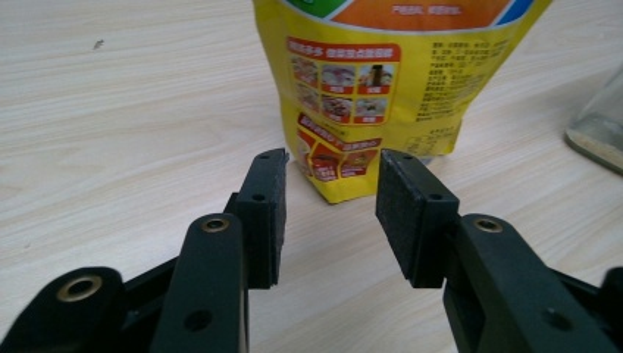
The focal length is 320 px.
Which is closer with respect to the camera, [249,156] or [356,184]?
[356,184]

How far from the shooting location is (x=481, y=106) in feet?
0.883

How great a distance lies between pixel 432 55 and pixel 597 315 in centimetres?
10.7

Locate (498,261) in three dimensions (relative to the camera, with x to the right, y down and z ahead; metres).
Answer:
(0.037, 0.017, 0.063)

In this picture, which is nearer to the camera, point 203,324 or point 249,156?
point 203,324

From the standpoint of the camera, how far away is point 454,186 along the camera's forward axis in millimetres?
211

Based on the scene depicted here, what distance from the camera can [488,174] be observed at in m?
0.221

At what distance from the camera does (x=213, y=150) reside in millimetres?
210

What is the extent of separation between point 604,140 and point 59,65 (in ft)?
1.353

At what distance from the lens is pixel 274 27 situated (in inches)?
5.30

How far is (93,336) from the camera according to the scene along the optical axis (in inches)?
1.88

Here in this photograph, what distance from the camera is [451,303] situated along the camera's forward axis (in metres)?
0.074

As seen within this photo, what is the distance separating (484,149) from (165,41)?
0.282 metres

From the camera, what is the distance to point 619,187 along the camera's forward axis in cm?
22.5

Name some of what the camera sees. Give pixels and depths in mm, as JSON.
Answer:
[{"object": "pouch", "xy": [368, 75], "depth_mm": 135}]

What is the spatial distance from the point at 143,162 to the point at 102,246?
0.057 meters

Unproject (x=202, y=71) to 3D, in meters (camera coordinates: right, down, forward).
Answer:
(-0.090, -0.087, 0.262)

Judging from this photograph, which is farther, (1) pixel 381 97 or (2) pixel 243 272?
(1) pixel 381 97
